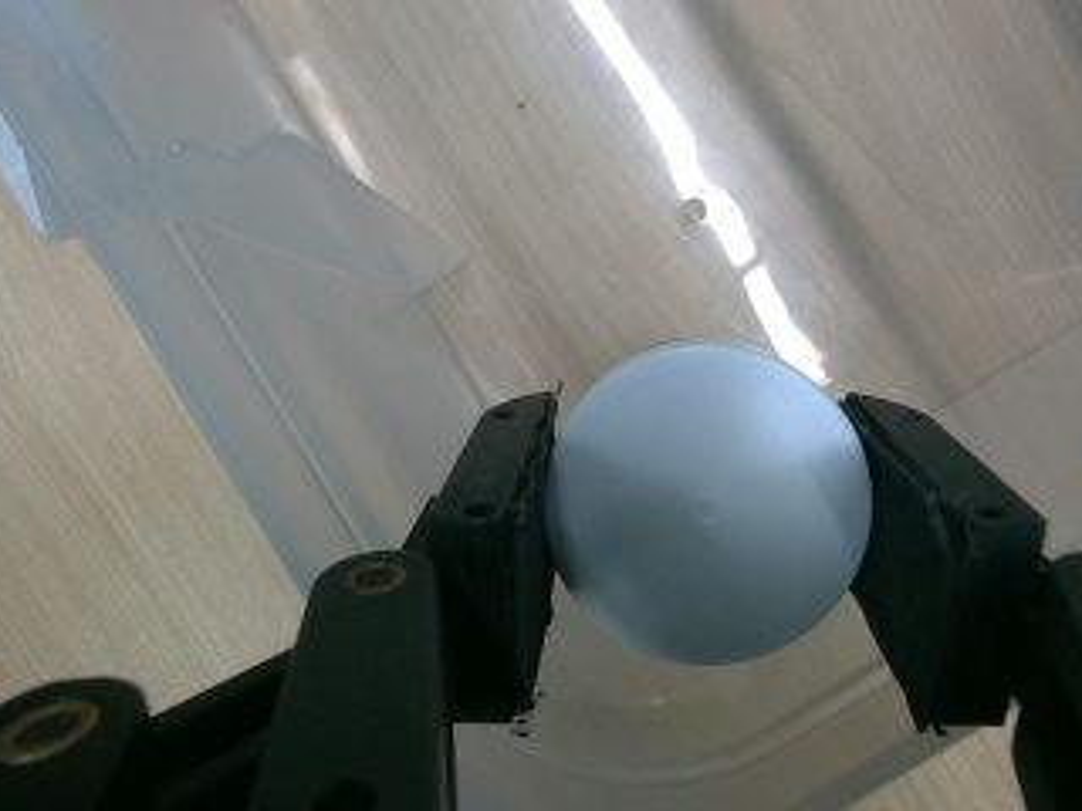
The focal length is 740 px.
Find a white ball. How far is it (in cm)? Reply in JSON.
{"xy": [708, 498], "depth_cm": 8.6}
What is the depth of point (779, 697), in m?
0.184
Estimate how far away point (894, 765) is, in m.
0.184
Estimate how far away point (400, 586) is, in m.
0.067
